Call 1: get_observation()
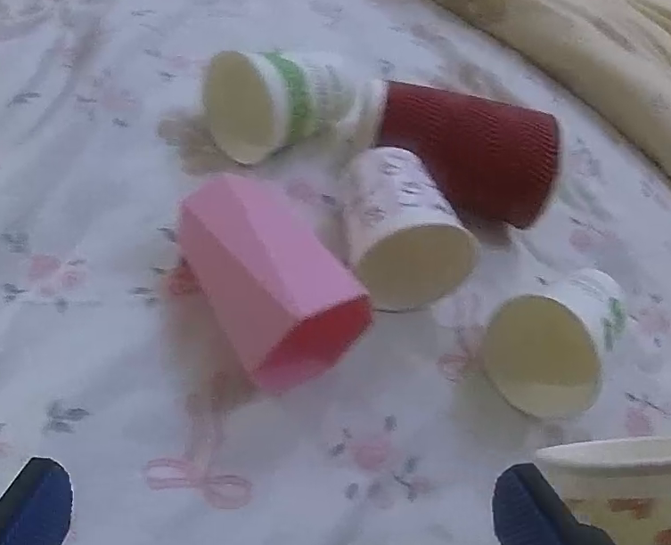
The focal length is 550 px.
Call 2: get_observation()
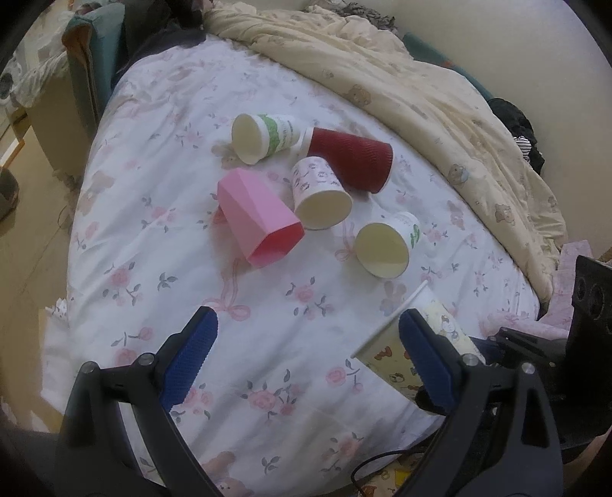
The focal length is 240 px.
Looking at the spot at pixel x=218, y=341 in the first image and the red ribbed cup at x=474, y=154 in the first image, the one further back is the red ribbed cup at x=474, y=154 in the first image.
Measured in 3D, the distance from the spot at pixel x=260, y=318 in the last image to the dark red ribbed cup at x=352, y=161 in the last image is 230 millimeters.
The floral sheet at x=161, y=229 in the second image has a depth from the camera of 224 millimeters.
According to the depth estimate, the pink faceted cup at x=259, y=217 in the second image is 206 millimeters from the camera.
